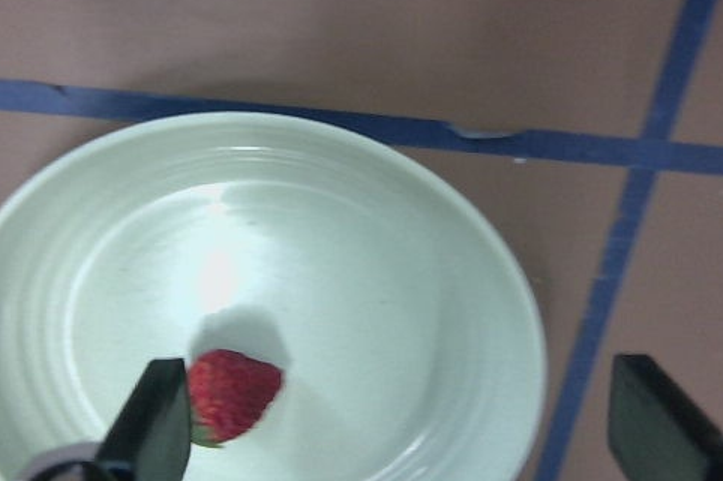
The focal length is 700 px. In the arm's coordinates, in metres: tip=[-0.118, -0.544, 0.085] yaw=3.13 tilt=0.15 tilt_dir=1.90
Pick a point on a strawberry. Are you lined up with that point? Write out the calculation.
Strawberry: at (233, 385)
Spot straight below the gripper: (375, 249)
Error right in the image ≈ -0.049 m
Error up in the image ≈ -0.049 m
Image right, in the arm's axes = (cos(yaw), sin(yaw)) = (cos(3.13), sin(3.13)) = (-1.000, 0.012)
Image up, in the arm's axes = (-sin(yaw), cos(yaw)) = (-0.012, -1.000)
Move = error right × image right + error up × image up = -0.049 × (-1.000, 0.012) + (-0.049) × (-0.012, -1.000) = (0.050, 0.048) m
New position = tip + move = (-0.118, -0.544) + (0.050, 0.048) = (-0.068, -0.496) m
Distance to move = √(0.050² + 0.048²) = 0.069 m
Lined up (within 0.02 m)? 0.069 ≥ 0.02, so no
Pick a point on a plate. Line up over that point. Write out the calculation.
Plate: at (279, 239)
Spot straight below the gripper: (375, 249)
Error right in the image ≈ -0.031 m
Error up in the image ≈ 0.001 m
Image right, in the arm's axes = (cos(yaw), sin(yaw)) = (cos(3.13), sin(3.13)) = (-1.000, 0.012)
Image up, in the arm's axes = (-sin(yaw), cos(yaw)) = (-0.012, -1.000)
Move = error right × image right + error up × image up = -0.031 × (-1.000, 0.012) + 0.001 × (-0.012, -1.000) = (0.031, -0.001) m
New position = tip + move = (-0.118, -0.544) + (0.031, -0.001) = (-0.087, -0.545) m
Distance to move = √(0.031² + (-0.001)²) = 0.031 m
Already lined up (within 0.02 m)? 0.031 ≥ 0.02, so no
